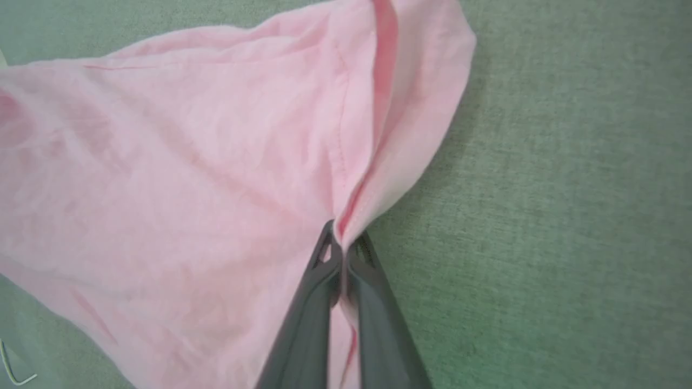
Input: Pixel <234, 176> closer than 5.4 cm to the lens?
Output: no
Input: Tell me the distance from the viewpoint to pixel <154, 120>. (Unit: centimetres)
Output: 15.2 cm
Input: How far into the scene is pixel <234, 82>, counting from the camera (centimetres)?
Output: 14.1 cm
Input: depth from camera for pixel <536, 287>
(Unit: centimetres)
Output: 10.1 cm
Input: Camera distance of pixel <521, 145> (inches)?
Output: 4.4 in
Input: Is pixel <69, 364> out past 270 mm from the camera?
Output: no
